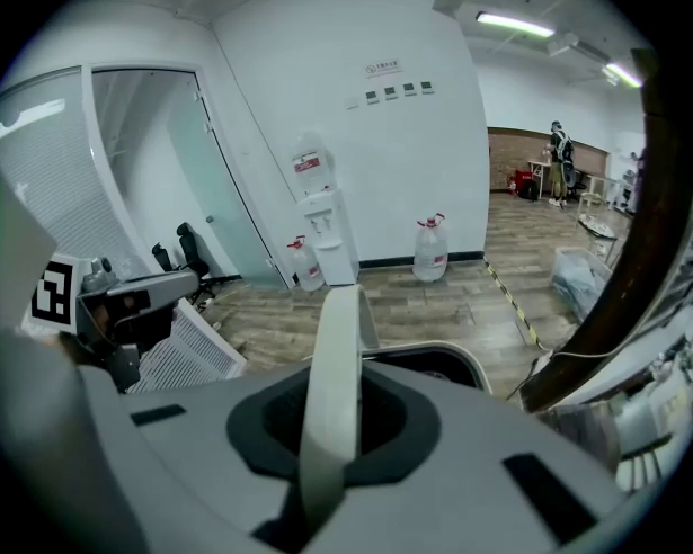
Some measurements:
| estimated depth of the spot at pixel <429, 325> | 997 mm. |
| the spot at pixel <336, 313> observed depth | 104 mm. |
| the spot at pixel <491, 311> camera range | 915 mm. |
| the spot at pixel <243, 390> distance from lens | 60 mm. |
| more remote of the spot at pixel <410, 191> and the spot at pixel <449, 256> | The spot at pixel <449, 256>. |
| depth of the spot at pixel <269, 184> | 1330 mm. |
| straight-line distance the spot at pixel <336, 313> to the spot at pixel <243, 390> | 64 mm. |
